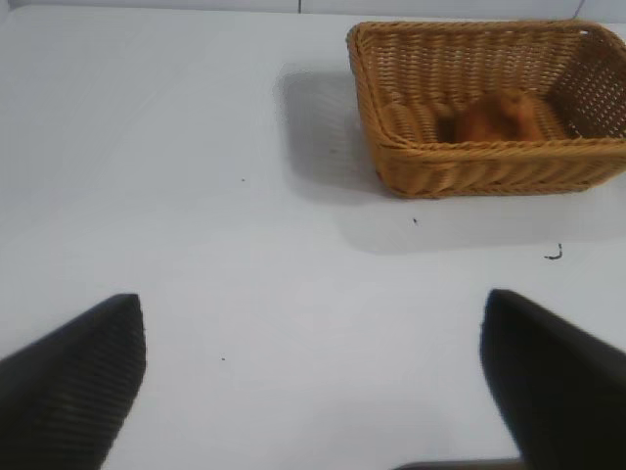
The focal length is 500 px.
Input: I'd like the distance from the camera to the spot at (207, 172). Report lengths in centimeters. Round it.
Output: 44 cm
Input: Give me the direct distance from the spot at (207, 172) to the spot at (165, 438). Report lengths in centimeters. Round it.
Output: 22 cm
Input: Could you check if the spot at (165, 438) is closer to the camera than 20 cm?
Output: No
